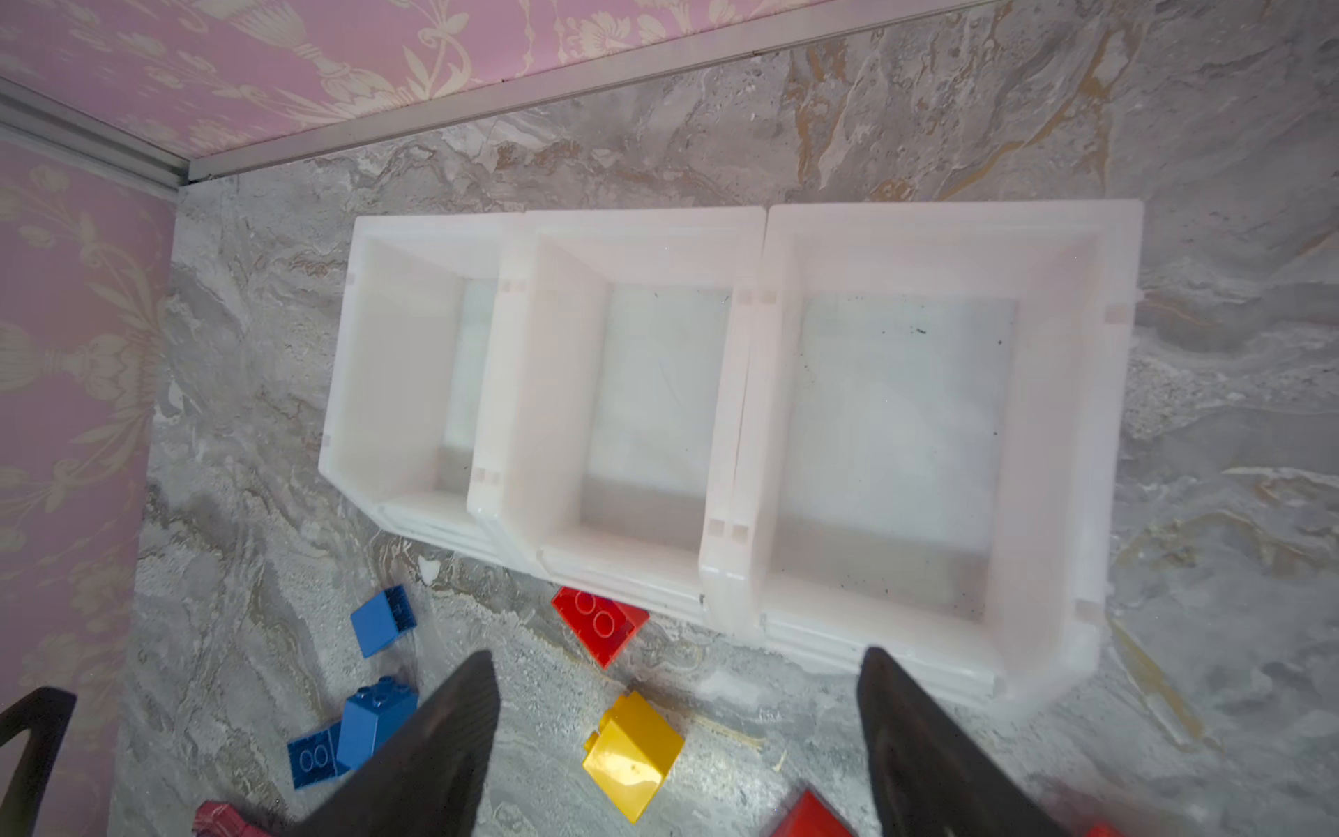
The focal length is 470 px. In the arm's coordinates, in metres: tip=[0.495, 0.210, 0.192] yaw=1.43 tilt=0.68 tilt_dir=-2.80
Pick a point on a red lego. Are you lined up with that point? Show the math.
Red lego: pixel (607, 623)
Spot straight below the gripper: (754, 577)
Gap right in the image ≈ -0.097 m
Gap up in the image ≈ -0.042 m
Image right, in the arm's axes = (cos(yaw), sin(yaw)) = (cos(1.43), sin(1.43)) = (0.140, 0.990)
Image up, in the arm's axes = (-sin(yaw), cos(yaw)) = (-0.990, 0.140)
Move = gap right * image right + gap up * image up = -0.097 * (0.140, 0.990) + (-0.042) * (-0.990, 0.140) = (0.028, -0.102) m
Goal = tip + move = (0.495, 0.210) + (0.028, -0.102) = (0.523, 0.108) m
Distance to move = sqrt(0.028^2 + (-0.102)^2) = 0.106 m
Lined up (within 0.02 m)? 0.106 >= 0.02, so no
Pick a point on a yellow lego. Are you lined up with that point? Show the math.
Yellow lego: pixel (634, 748)
Spot straight below the gripper: (754, 577)
Gap right in the image ≈ -0.074 m
Gap up in the image ≈ -0.094 m
Image right, in the arm's axes = (cos(yaw), sin(yaw)) = (cos(1.43), sin(1.43)) = (0.140, 0.990)
Image up, in the arm's axes = (-sin(yaw), cos(yaw)) = (-0.990, 0.140)
Move = gap right * image right + gap up * image up = -0.074 * (0.140, 0.990) + (-0.094) * (-0.990, 0.140) = (0.083, -0.086) m
Goal = tip + move = (0.495, 0.210) + (0.083, -0.086) = (0.578, 0.124) m
Distance to move = sqrt(0.083^2 + (-0.086)^2) = 0.120 m
Lined up (within 0.02 m)? 0.120 >= 0.02, so no
